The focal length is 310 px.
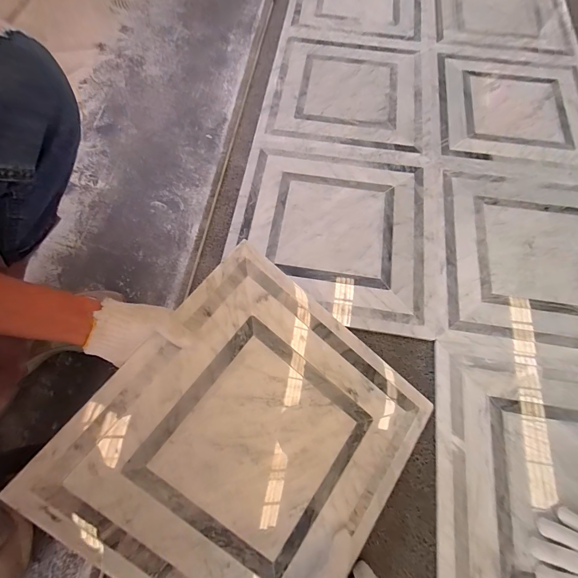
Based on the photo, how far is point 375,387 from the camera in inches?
18.62

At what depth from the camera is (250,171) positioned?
2.185 ft

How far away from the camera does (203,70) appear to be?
2.687ft

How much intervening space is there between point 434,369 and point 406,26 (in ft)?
3.116

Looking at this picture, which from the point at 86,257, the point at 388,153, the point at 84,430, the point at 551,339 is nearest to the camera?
the point at 84,430

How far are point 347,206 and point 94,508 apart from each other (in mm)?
612

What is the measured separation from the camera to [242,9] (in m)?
0.931

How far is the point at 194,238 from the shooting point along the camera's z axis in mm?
626

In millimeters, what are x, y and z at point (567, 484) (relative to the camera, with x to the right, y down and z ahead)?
(403, 283, 448)

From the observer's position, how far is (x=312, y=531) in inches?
16.04

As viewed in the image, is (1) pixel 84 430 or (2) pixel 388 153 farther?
(2) pixel 388 153

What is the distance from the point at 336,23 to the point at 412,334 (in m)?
0.919

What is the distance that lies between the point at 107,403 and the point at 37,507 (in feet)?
0.383

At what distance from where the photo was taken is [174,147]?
2.377ft

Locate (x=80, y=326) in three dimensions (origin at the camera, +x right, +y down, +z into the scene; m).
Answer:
(-0.226, 0.040, 0.336)

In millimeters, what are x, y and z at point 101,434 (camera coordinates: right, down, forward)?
(-217, 169, 359)

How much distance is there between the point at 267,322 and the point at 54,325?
0.808ft

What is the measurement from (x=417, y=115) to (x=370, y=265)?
421 millimetres

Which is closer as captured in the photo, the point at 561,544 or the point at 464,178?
the point at 561,544

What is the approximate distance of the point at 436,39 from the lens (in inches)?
33.55

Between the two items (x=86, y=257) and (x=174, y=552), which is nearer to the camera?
(x=174, y=552)

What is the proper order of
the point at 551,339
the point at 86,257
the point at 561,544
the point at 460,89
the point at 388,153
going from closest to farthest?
the point at 561,544, the point at 551,339, the point at 86,257, the point at 388,153, the point at 460,89

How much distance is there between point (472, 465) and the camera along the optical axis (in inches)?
18.14
